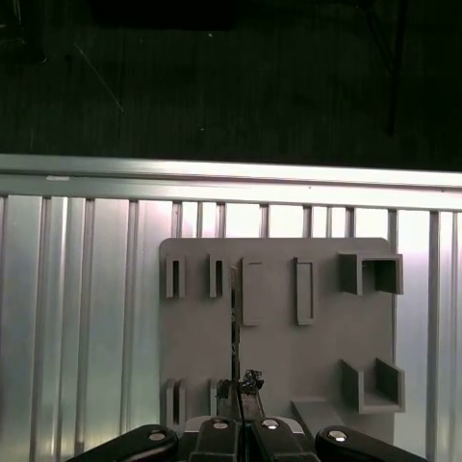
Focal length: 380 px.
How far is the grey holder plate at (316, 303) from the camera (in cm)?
33.9
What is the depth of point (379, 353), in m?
0.339
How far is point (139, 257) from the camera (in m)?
0.342
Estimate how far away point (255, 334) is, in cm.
33.7
